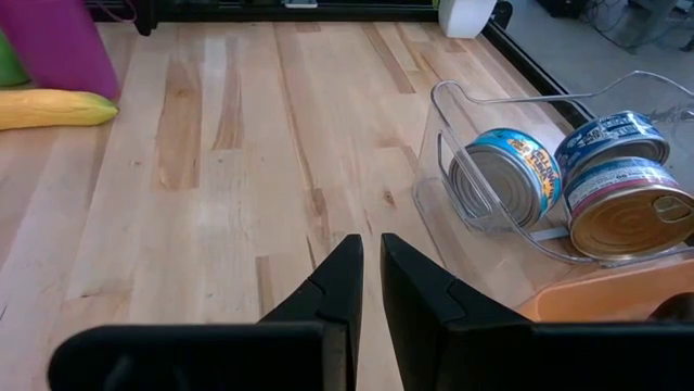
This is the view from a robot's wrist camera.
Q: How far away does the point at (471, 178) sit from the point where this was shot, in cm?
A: 22.6 cm
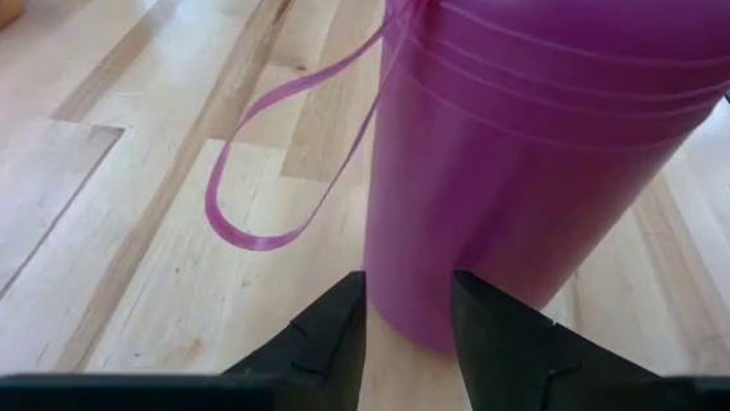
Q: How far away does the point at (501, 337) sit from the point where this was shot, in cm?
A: 7.4 cm
